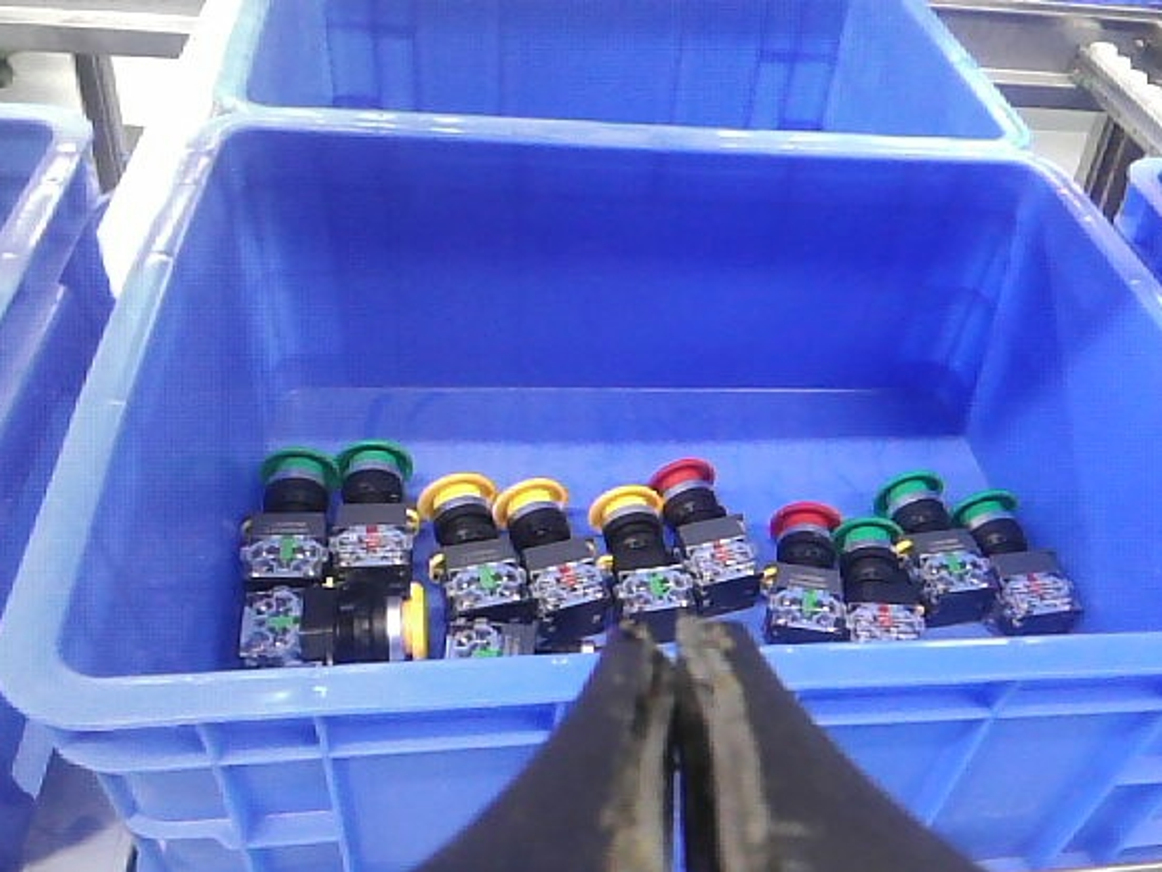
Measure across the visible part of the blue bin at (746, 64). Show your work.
True size ~ 42.4 cm
Edge pixels: (235, 36), (981, 74)
Size in pixels = sqrt((981 - 235)**2 + (74 - 36)**2) = 747 px
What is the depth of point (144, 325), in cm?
36.3
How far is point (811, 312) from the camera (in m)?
0.592
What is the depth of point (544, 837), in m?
0.071
